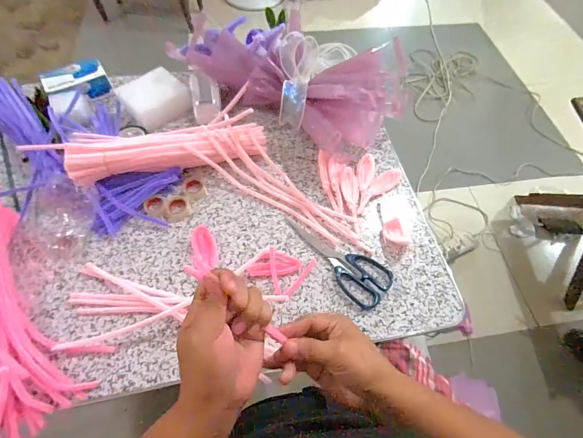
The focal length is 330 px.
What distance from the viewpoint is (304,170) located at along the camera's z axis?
1.873 ft

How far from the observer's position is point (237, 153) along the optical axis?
1.768ft

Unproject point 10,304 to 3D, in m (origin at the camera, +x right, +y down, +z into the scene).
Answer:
(-0.349, 0.106, 0.414)

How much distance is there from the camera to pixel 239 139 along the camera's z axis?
0.549 metres

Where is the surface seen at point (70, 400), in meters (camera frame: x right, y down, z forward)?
(-0.258, 0.213, 0.390)

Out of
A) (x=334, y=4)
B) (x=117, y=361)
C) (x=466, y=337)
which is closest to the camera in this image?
(x=117, y=361)

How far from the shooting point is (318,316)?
13.89 inches

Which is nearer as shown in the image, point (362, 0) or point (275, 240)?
point (275, 240)

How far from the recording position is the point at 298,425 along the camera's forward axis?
326 mm

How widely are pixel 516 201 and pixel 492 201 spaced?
0.104 m

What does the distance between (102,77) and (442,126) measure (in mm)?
1463

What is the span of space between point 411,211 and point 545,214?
1.134 metres

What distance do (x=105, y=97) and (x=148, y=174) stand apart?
0.797 ft

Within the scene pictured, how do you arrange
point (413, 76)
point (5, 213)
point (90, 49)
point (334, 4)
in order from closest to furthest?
point (5, 213), point (413, 76), point (90, 49), point (334, 4)

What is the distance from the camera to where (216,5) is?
2043 millimetres

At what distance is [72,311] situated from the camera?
1.441 feet

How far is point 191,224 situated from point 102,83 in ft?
1.176

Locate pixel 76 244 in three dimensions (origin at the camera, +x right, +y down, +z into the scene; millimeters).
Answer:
(-308, 37, 473)

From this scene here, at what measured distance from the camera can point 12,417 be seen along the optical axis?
1.181 feet

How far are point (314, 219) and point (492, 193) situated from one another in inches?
46.79

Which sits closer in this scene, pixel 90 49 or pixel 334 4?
pixel 90 49

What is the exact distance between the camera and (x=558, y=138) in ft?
5.244

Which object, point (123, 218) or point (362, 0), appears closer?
point (123, 218)
